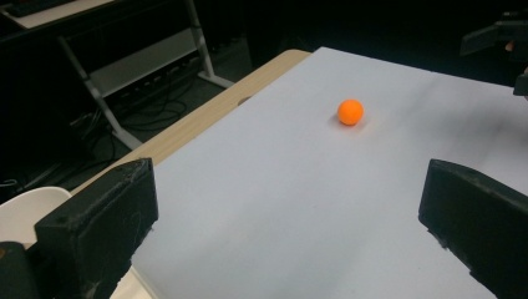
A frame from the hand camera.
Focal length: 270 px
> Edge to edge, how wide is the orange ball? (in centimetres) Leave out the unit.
3.8
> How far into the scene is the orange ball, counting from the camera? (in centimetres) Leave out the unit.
42.5
